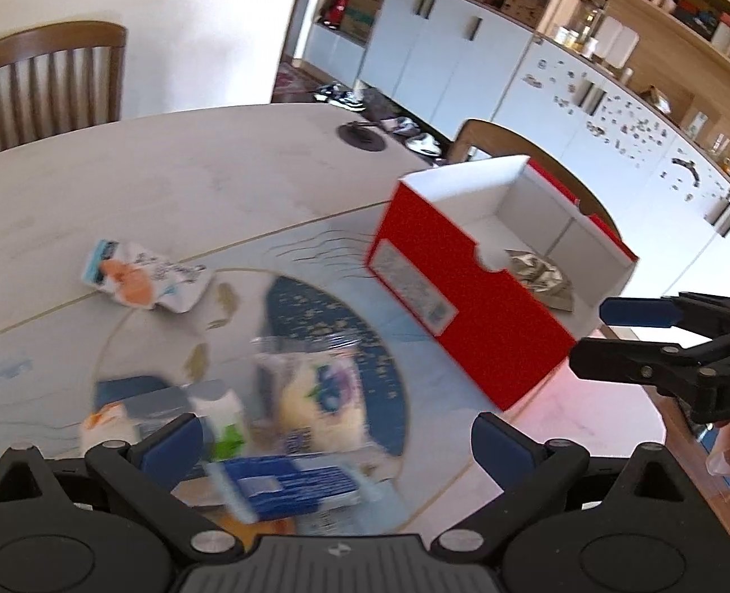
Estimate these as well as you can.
[request] Of the spot at pixel (668, 379) and the bread packet @ (311, 392), which is a longer way from the camera?
[reply] That would be the bread packet @ (311, 392).
[request] Hey, which is nearer the camera, the spot at pixel (409, 34) or the red box @ (472, 302)?
[reply] The red box @ (472, 302) is closer.
[request] Please give distance of the spot at pixel (33, 132) from the bread packet @ (311, 392). No need to be exact.
[reply] About 1.14 m apart.
[request] How far away does the spot at pixel (234, 384) sit from the point where this was shot? No need to be exact.
[reply] The spot at pixel (234, 384) sits about 0.30 m away.
[request] Now determine: the spot at pixel (269, 437) or the spot at pixel (33, 132), which is farther from the camera?
[reply] The spot at pixel (33, 132), by depth.
[request] Say the depth of the spot at pixel (438, 496). No need to be exact.
[reply] 0.29 m or so.
